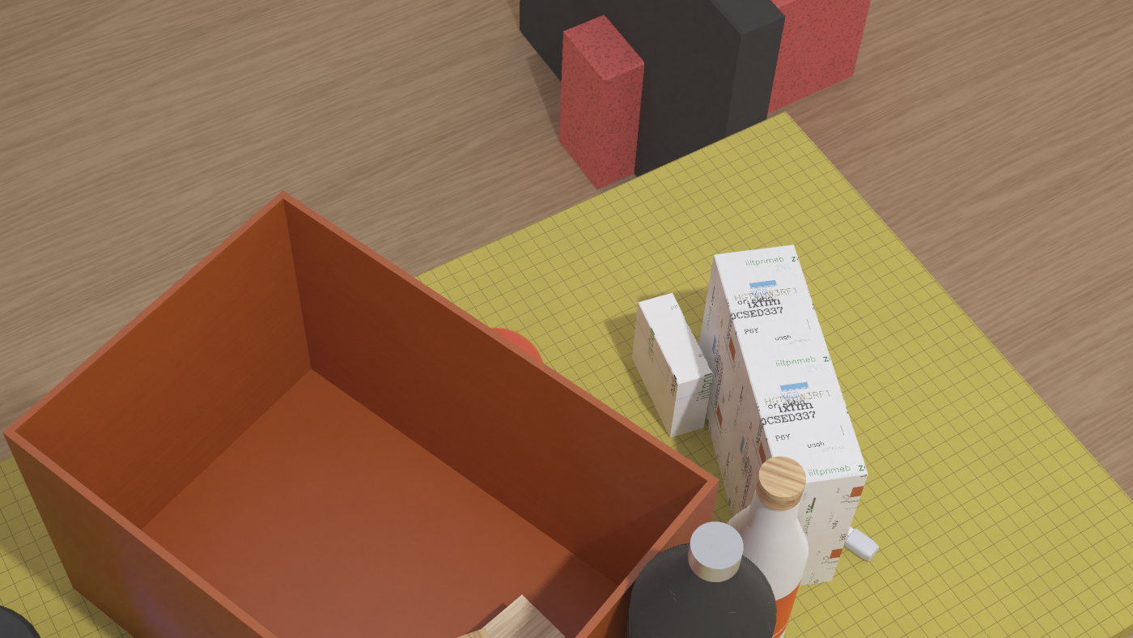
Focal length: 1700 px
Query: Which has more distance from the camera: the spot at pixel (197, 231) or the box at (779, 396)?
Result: The spot at pixel (197, 231)
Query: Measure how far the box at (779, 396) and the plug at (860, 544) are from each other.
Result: Approximately 0.17 m
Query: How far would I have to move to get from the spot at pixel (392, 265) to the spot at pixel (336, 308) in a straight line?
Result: Approximately 0.11 m
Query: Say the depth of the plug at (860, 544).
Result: Approximately 1.30 m
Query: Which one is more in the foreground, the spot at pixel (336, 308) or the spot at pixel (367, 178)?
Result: The spot at pixel (336, 308)
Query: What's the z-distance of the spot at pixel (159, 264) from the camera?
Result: Approximately 2.60 m
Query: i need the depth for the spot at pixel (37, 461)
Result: Approximately 1.08 m
